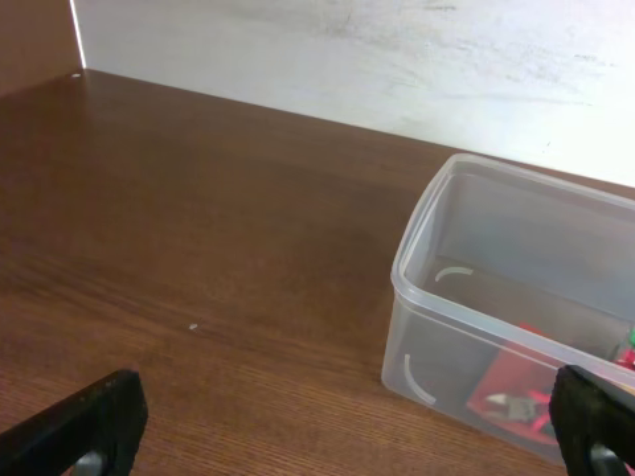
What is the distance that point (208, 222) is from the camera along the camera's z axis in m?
0.419

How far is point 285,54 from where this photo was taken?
0.609 metres

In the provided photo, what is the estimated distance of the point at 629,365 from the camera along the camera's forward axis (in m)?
0.286

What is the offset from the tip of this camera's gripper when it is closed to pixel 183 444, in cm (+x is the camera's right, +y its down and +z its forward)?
(-8.3, 8.4, 15.6)

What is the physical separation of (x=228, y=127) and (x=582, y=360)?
50.8 centimetres

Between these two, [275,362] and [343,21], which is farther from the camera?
[343,21]

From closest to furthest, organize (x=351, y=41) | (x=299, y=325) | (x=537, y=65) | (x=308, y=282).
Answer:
(x=299, y=325)
(x=308, y=282)
(x=537, y=65)
(x=351, y=41)

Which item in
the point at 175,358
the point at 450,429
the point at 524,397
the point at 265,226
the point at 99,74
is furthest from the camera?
the point at 99,74

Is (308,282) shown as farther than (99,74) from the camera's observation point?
No

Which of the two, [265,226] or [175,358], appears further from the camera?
[265,226]

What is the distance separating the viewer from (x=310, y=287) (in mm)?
359

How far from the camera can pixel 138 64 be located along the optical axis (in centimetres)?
69.1

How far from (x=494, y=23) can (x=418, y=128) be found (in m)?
0.163

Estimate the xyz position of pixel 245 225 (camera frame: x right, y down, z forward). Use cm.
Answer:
(-6.8, -1.2, 41.9)

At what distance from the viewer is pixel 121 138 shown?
21.41 inches

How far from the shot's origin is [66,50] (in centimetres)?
69.1

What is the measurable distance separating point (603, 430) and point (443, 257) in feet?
1.099

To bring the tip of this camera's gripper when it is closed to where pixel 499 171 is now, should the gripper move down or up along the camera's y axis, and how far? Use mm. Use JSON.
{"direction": "up", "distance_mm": 88}

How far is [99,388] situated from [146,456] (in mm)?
193

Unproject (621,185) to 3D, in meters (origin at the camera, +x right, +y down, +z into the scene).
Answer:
(0.418, -0.072, 0.554)

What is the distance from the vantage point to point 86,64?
2.371ft

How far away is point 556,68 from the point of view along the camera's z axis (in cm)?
51.1

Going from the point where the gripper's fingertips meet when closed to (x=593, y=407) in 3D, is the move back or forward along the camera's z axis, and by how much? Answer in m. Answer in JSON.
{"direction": "back", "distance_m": 0.019}

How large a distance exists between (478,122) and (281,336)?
428mm

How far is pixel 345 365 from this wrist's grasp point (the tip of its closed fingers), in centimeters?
21.2

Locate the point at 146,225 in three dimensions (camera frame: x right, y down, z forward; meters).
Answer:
(-0.157, -0.012, 0.410)

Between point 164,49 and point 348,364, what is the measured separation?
1.895ft
